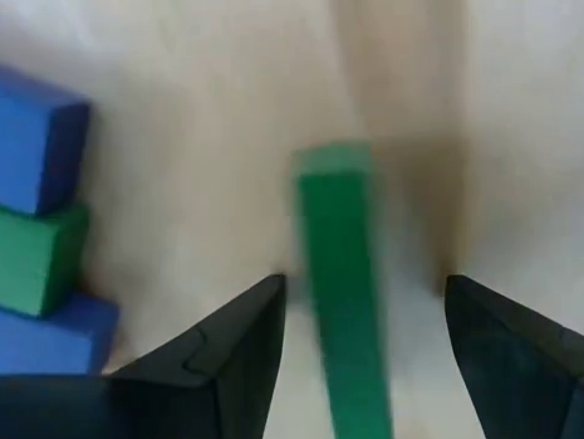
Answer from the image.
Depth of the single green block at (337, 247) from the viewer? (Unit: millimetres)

I'd estimate 92 millimetres.

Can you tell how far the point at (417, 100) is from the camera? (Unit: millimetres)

That's 96 millimetres.

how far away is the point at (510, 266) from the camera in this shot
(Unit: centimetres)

It's 11.2 centimetres away.

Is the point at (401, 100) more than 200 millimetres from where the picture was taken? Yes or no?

No

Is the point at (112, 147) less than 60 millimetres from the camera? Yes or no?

No

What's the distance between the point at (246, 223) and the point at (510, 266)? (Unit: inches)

Estimated: 3.0 inches.

